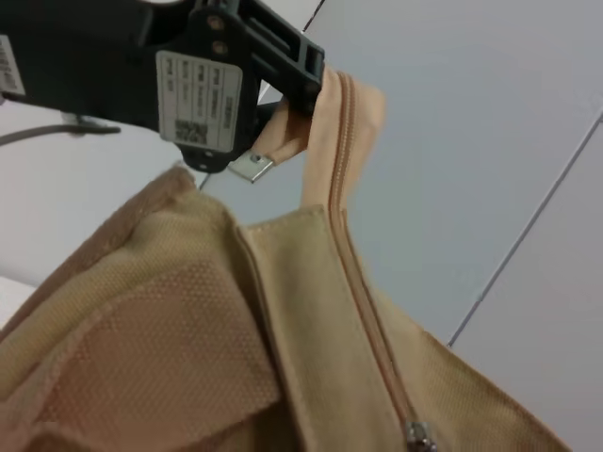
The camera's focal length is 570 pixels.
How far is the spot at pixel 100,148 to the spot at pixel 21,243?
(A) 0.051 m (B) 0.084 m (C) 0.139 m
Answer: C
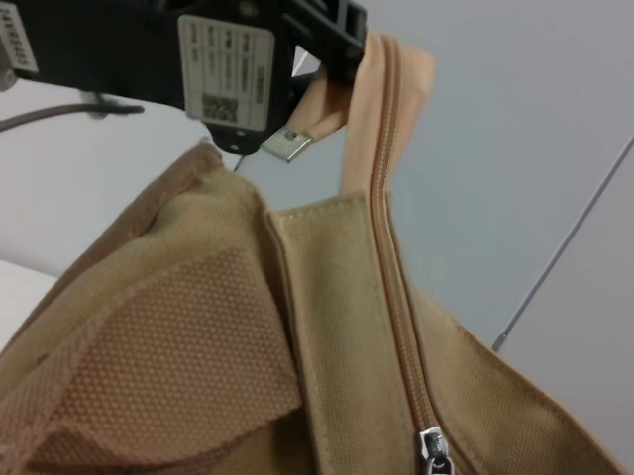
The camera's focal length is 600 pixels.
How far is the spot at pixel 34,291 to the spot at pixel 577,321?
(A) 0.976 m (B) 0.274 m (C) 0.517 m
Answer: C
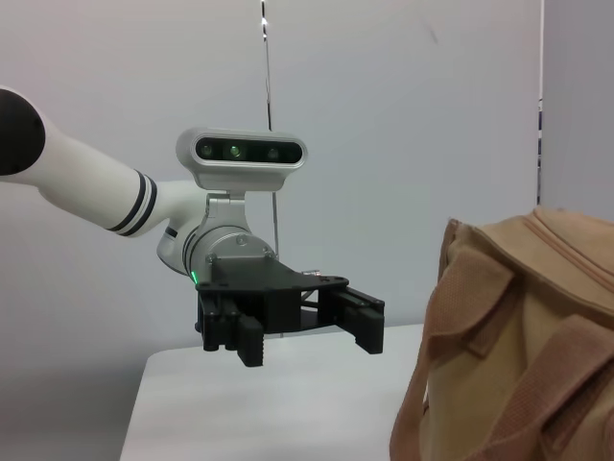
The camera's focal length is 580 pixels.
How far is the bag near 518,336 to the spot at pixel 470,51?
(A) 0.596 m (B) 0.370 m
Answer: A
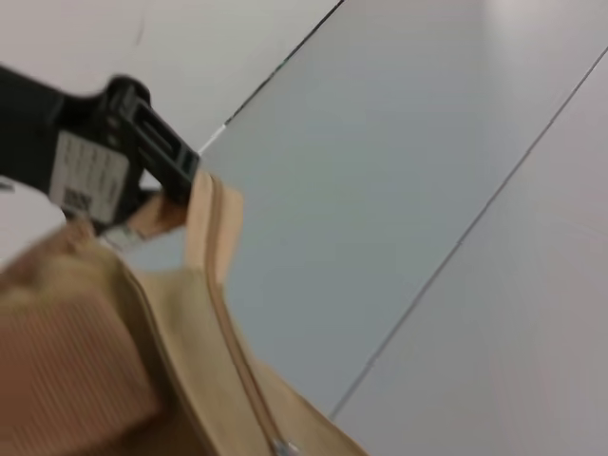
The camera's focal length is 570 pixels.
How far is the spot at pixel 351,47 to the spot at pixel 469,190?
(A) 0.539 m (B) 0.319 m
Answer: B
